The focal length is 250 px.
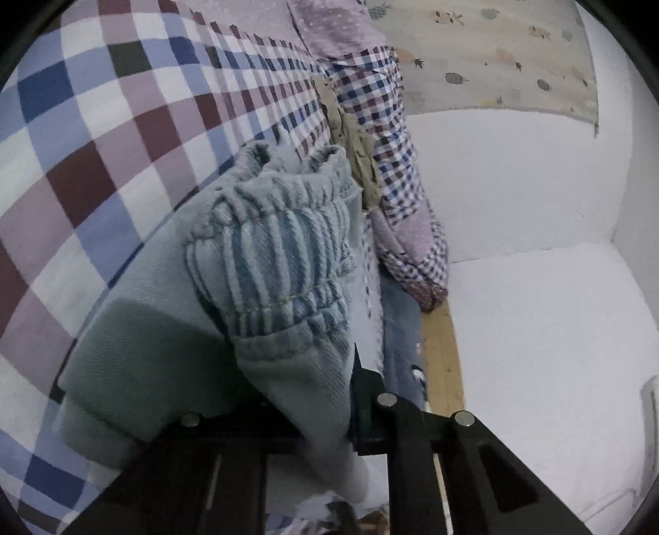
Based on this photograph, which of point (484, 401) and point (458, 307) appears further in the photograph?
point (458, 307)

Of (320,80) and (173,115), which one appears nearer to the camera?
(173,115)

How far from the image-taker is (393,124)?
2.199 ft

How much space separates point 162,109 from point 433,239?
1.182m

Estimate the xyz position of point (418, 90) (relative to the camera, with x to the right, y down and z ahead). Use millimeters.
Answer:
(444, -940, 894)

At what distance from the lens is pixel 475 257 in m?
1.619

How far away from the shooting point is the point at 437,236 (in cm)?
114.3

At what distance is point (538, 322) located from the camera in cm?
116.9

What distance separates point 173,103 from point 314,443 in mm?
184

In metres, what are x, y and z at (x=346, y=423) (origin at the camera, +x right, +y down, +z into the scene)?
(0.007, 0.046, 0.076)

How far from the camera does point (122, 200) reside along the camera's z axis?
0.080 meters

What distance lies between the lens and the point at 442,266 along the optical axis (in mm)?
1186

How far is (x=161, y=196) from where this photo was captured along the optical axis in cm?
10.2

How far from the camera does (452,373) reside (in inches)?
45.53

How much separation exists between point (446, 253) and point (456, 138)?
0.636m

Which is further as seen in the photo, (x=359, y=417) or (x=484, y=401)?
(x=484, y=401)
